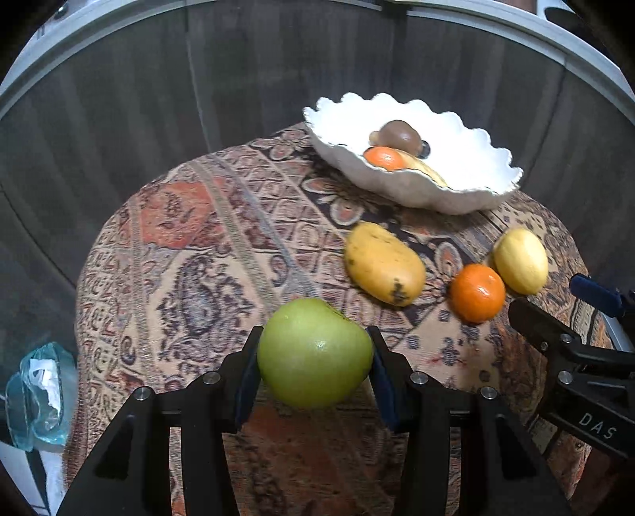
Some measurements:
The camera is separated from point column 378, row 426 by 122 millimeters.
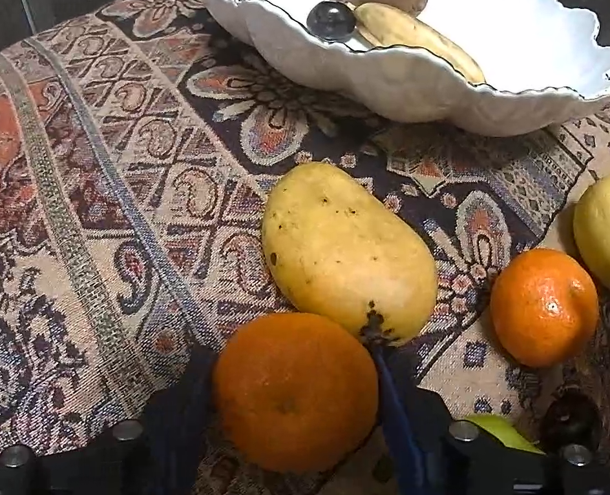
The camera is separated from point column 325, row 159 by 184 millimeters.
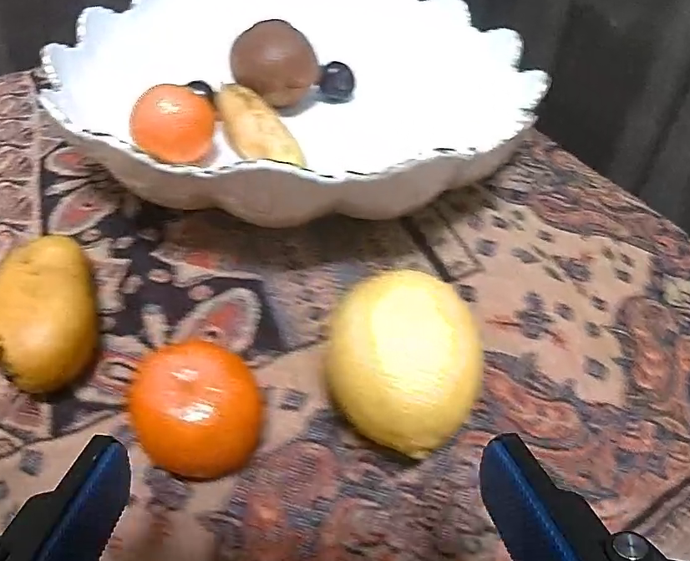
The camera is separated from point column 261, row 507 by 161 millimeters.
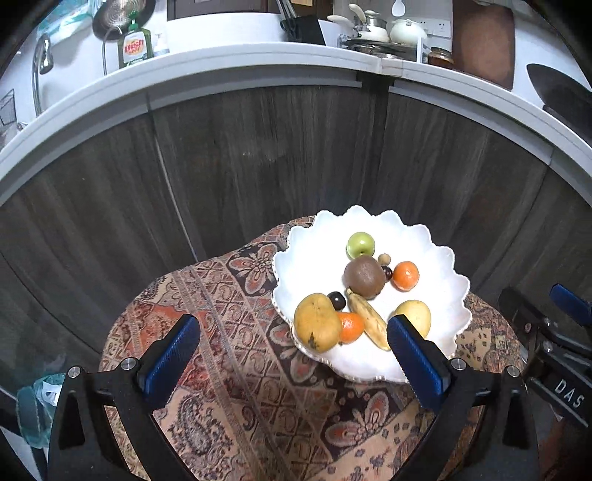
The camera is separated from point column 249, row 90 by 283 millimeters.
